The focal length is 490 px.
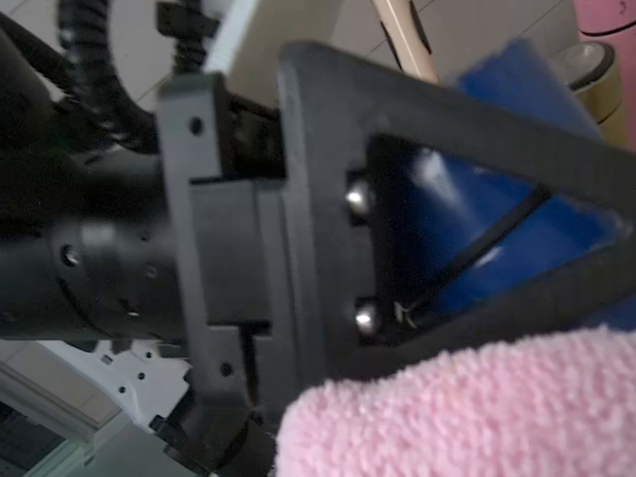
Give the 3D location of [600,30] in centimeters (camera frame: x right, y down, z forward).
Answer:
(23.6, -15.8, 41.1)

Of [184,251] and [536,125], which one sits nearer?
[536,125]

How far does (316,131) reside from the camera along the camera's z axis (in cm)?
9.5

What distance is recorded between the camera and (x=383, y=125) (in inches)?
3.65

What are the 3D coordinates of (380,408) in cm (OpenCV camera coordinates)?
(0.9, 2.2, 6.3)

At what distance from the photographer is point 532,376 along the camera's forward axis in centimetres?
5.8

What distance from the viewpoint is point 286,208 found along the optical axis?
9.9 cm

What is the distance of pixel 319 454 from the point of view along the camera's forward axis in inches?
2.43

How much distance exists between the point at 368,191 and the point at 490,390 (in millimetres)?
46

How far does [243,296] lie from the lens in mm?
106

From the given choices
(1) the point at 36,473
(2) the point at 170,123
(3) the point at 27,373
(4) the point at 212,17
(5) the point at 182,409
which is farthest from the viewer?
(1) the point at 36,473

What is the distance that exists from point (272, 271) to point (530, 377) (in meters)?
0.06

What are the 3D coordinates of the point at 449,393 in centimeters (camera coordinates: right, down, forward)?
(1.7, 1.9, 6.0)

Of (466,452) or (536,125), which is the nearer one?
(466,452)

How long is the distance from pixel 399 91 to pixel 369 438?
5.8 centimetres

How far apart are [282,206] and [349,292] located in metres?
0.02

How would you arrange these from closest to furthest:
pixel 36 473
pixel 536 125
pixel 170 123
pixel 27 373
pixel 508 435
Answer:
pixel 508 435, pixel 536 125, pixel 170 123, pixel 27 373, pixel 36 473

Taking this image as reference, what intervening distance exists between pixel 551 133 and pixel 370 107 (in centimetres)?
3.2

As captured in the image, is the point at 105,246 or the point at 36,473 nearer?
the point at 105,246

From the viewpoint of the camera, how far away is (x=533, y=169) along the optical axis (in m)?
0.09

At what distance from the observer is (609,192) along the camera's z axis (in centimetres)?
8.2

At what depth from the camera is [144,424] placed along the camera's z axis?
434 millimetres
